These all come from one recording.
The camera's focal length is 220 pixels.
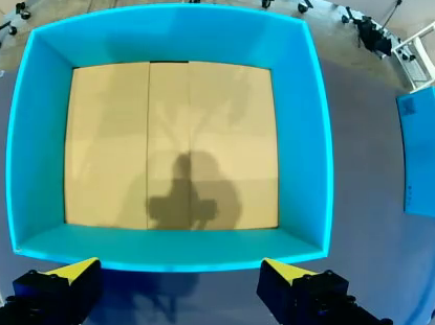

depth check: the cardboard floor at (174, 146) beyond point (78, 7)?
no
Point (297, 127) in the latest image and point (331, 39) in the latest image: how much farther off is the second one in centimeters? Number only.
105.9
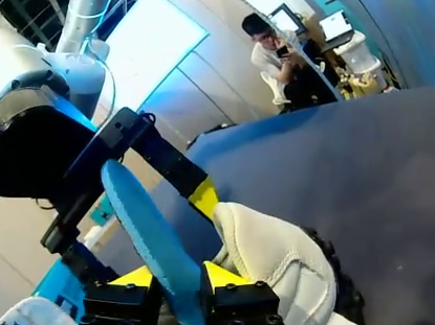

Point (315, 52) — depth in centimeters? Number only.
187.8
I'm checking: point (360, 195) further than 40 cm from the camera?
no
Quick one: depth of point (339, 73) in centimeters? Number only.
206.2
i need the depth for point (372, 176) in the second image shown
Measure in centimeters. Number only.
18.6
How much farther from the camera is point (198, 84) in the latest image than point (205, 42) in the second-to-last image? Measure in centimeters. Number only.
169.4
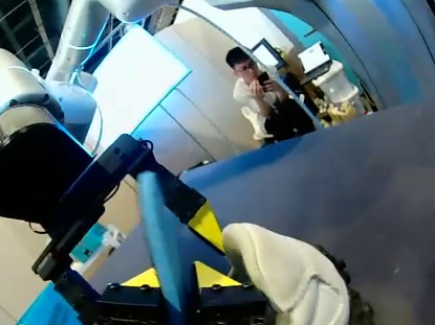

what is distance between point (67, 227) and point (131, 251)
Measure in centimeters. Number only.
59.2
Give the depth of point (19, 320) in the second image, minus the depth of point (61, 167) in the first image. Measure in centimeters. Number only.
-22.5
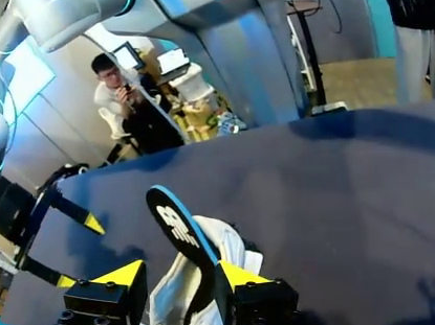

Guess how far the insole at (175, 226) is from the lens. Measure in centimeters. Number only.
21.4
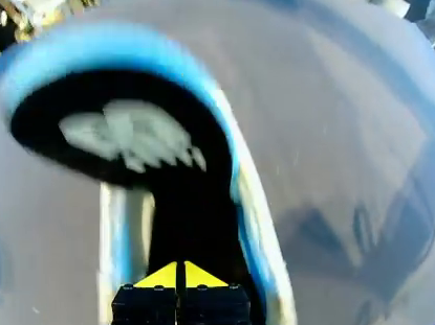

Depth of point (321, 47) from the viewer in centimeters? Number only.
24.2
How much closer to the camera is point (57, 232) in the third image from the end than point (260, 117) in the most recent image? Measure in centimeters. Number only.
7.8
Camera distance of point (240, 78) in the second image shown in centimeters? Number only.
202.2
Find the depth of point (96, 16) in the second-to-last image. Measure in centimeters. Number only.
32.9
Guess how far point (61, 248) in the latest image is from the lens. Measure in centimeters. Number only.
15.6
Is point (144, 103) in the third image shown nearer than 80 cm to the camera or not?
no
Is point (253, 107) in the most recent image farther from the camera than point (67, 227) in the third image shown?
yes
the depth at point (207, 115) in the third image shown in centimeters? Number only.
211.8
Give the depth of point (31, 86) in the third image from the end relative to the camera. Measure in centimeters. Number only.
14.2
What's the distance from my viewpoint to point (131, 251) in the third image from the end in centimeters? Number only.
64.1
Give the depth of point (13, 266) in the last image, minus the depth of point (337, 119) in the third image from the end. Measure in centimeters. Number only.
-140.1
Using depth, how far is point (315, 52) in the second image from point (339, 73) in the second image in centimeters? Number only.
42.8
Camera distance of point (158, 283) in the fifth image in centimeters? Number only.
8.2
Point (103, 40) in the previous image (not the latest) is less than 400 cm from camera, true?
yes
